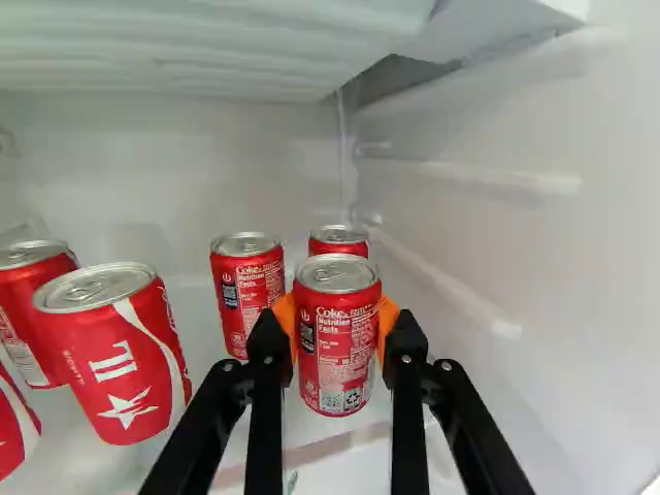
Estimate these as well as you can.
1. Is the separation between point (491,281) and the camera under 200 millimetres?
Yes.
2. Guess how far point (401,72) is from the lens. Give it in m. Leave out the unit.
0.227
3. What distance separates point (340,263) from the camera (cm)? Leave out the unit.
16.3
